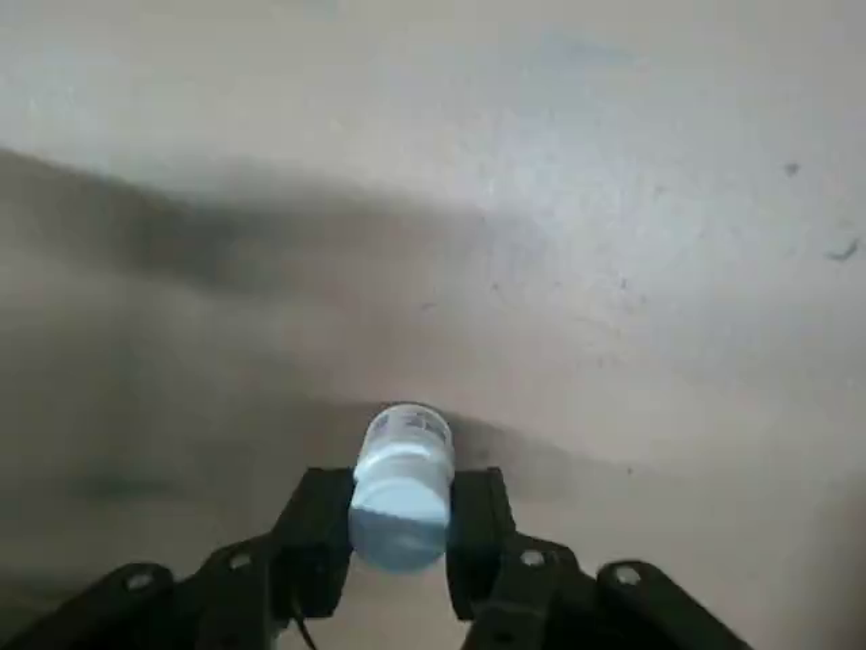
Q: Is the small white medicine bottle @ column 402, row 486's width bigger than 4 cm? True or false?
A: false
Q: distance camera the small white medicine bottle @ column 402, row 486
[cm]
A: about 13.0 cm
